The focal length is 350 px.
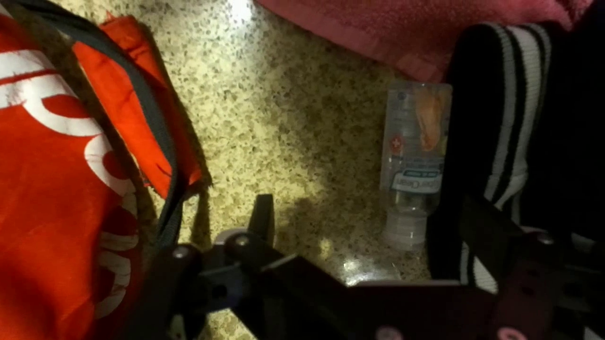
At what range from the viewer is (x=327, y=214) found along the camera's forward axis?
23.3cm

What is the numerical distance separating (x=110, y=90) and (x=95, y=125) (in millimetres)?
23

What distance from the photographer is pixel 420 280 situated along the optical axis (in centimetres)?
24.0

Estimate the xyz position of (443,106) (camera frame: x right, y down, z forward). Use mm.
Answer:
(73, -34, 182)

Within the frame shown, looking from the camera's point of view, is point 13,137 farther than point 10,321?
Yes

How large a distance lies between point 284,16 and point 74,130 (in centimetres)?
13.5

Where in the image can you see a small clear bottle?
(413, 165)

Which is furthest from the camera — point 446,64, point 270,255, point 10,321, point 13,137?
point 446,64

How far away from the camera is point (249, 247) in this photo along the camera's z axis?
110 millimetres

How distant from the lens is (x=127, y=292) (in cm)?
23.1

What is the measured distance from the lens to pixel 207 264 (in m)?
0.110

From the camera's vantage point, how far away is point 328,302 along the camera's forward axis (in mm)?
81

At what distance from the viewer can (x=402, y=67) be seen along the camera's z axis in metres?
0.206

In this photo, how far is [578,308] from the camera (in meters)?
0.115

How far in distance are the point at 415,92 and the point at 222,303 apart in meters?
0.137

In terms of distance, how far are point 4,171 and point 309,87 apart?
15.9 centimetres

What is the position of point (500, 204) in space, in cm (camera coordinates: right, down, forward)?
(11.1, 1.9, 19.6)
